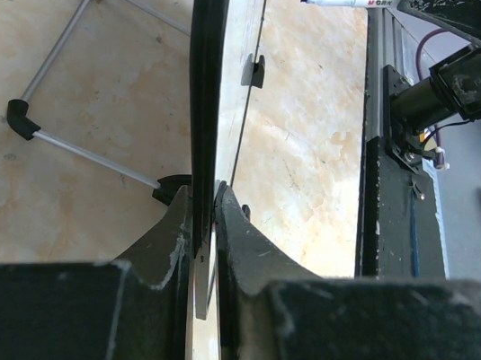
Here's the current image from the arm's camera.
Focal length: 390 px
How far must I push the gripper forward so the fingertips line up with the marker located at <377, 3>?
14 centimeters

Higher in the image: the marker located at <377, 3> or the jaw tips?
The marker located at <377, 3>

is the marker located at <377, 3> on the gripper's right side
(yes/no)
Yes

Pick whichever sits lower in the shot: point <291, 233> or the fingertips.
Point <291, 233>

